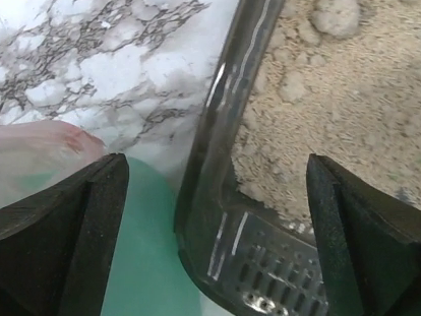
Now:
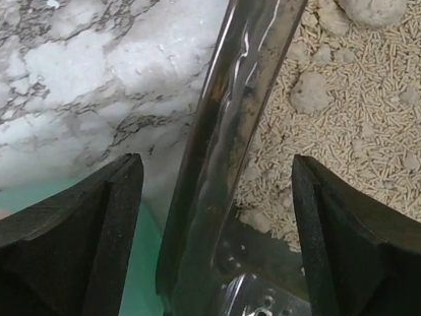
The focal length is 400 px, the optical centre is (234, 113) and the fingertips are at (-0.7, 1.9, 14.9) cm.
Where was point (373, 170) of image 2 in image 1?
[342, 147]
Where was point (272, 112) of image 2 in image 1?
[264, 101]
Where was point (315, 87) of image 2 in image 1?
[296, 83]
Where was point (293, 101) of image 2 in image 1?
[280, 92]
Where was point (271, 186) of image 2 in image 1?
[264, 160]
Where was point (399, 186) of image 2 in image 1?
[362, 159]
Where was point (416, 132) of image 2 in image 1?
[372, 117]
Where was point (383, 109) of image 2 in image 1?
[347, 100]
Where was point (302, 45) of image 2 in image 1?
[287, 51]
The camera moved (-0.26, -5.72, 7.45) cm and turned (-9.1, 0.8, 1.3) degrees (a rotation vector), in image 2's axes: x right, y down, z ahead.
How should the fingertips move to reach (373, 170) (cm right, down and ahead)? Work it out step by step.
Match in image 1: (342, 147)
Lens distortion: small
Without the rotation = (342, 147) rotated by (9.1, -0.8, -1.3) degrees = (336, 81)
Shift in y = 81 - 170 = -89 px
Pixels from centre = 81 - 113 = -32 px
Depth = (focal length * move down - pixels from centre * move ahead) / shift = (400 * (-5.72) - (-32) * 7.45) / (-89) = (-2288 - (-238.4)) / (-89) = -2049.6 / (-89) = 23.0 cm
Right of the camera = (x - centre x) * depth / focal length = (373 - 234) * 23.0 / 400 = 8.0 cm
Down from the camera = (y - centre y) * depth / focal length = (170 - 113) * 23.0 / 400 = 3.3 cm
Offset = (right, down, depth) - fingertips = (8.0, 3.3, 23.0) - (-0.7, 1.9, 14.9) = (8.7, 1.4, 8.1) cm
Between the fingers? no
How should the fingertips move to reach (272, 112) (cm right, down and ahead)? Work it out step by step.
Match in image 1: (264, 101)
Lens distortion: small
Without the rotation = (264, 101) rotated by (9.1, -0.8, -1.3) degrees = (258, 36)
Shift in y = 36 - 112 = -76 px
Pixels from centre = 36 - 113 = -77 px
Depth = (focal length * move down - pixels from centre * move ahead) / shift = (400 * (-5.72) - (-77) * 7.45) / (-76) = (-2288 - (-573.65)) / (-76) = -1714.35 / (-76) = 22.6 cm
Right of the camera = (x - centre x) * depth / focal length = (272 - 234) * 22.6 / 400 = 2.1 cm
Down from the camera = (y - centre y) * depth / focal length = (112 - 113) * 22.6 / 400 = -0.1 cm
Offset = (right, down, depth) - fingertips = (2.1, -0.1, 22.6) - (-0.7, 1.9, 14.9) = (2.8, -2.0, 7.7) cm
Between the fingers? no
